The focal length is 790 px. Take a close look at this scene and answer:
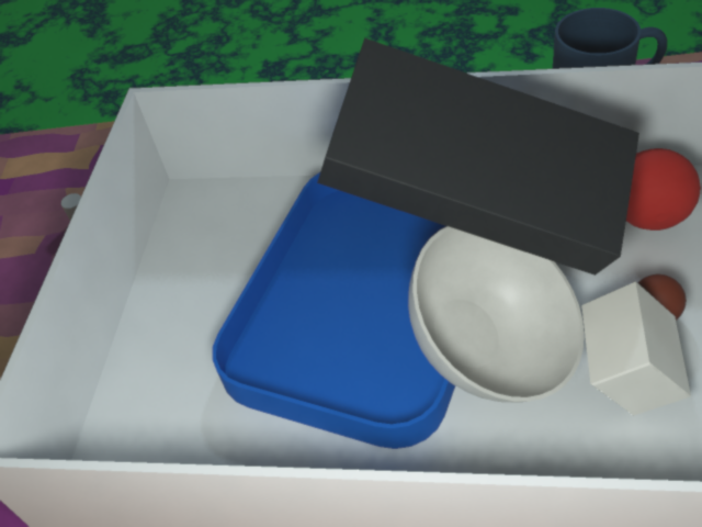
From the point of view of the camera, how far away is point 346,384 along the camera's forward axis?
659 mm

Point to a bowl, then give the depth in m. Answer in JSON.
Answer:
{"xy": [495, 317], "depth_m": 0.656}

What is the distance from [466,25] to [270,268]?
5.192 feet

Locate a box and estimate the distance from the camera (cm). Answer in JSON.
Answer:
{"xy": [483, 158], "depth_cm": 59.0}

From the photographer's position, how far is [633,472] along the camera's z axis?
1.911 ft

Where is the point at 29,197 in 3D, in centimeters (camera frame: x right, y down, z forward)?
(-35.7, -7.4, 87.7)

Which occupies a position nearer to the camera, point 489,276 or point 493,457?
point 493,457

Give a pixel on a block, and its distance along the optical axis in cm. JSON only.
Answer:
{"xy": [634, 350], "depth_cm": 57.0}

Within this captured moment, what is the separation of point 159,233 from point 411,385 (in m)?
0.321

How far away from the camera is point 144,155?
0.797 m

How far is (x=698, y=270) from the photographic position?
2.274ft

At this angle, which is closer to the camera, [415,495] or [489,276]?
[415,495]

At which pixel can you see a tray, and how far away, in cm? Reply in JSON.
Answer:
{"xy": [336, 324], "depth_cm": 70.1}

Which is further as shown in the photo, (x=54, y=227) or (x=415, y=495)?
(x=54, y=227)

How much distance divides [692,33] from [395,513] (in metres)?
1.842

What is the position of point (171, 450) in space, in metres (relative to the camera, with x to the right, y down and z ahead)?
(-0.146, 0.152, 0.643)

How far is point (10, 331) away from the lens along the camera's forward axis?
2.470 feet

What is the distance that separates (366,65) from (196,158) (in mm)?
294

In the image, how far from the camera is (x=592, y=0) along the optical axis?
6.992 feet

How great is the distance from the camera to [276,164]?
82.9 centimetres

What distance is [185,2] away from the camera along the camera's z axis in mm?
2394
